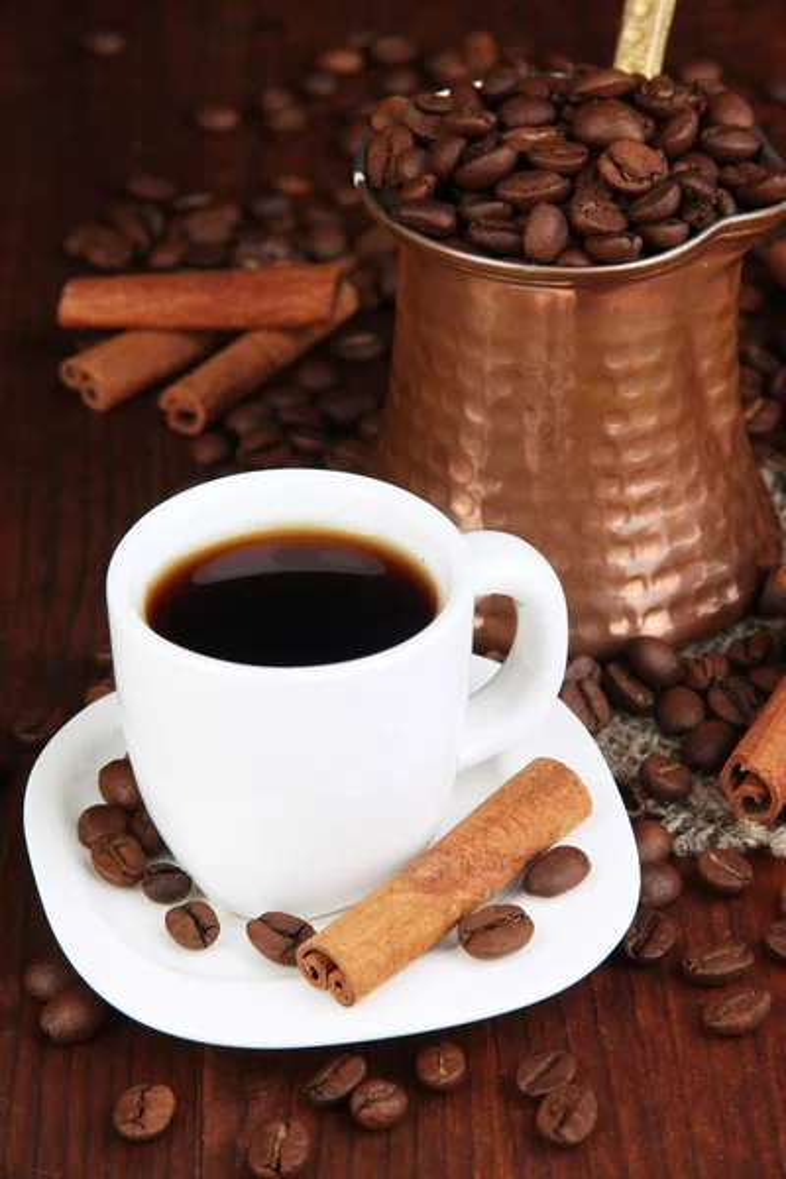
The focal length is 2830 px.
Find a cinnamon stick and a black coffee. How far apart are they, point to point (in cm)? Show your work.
Cinnamon stick: pixel (447, 881), depth ≈ 53.2 cm
Black coffee: pixel (291, 598), depth ≈ 53.6 cm
Gap in the image plane ≈ 6.1 cm
Depth gap = 53.6 - 53.2 = 0.4 cm
Straight-line distance = √(gap in the image plane² + depth gap²) = √(6.1² + 0.4²) = 6.1 cm
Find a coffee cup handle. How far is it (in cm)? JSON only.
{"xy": [527, 649], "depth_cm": 55.3}
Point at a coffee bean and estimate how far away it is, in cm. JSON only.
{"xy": [496, 930], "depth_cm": 52.0}
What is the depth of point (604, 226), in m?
0.576
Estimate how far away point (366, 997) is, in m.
0.512
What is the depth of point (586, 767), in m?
0.566
